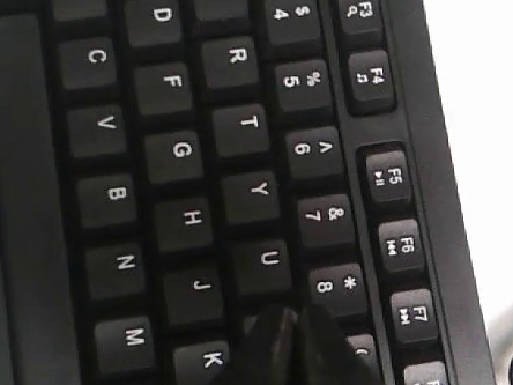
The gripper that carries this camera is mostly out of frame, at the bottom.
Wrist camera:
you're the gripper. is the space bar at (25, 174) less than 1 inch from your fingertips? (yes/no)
No
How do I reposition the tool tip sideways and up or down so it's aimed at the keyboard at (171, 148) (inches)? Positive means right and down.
[-1.3, -1.5]
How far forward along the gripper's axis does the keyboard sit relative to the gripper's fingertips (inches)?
1.9
